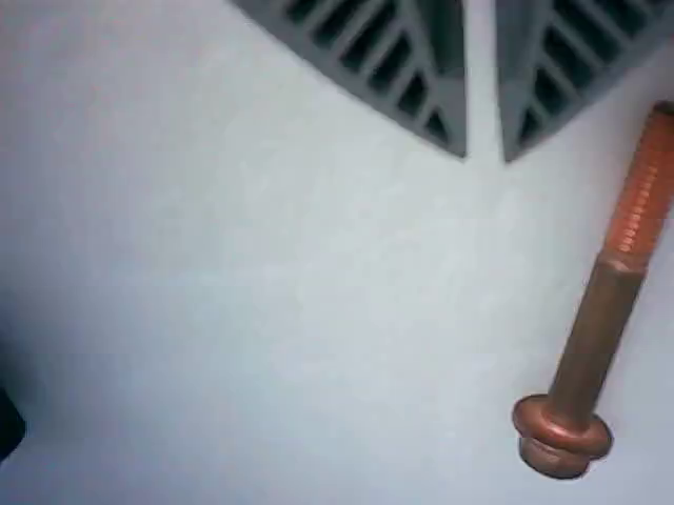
straight-line distance pixel (400, 466) to pixel (125, 472) (cm) = 9.6
pixel (437, 484) distance to camera (cm) = 15.8
pixel (493, 486) depth (cm) = 15.4
pixel (53, 443) observed depth (cm) = 17.4
depth at pixel (400, 466) (cm) = 16.0
pixel (442, 477) distance from viewpoint (cm) = 15.8
measured depth of pixel (46, 456) (cm) = 17.3
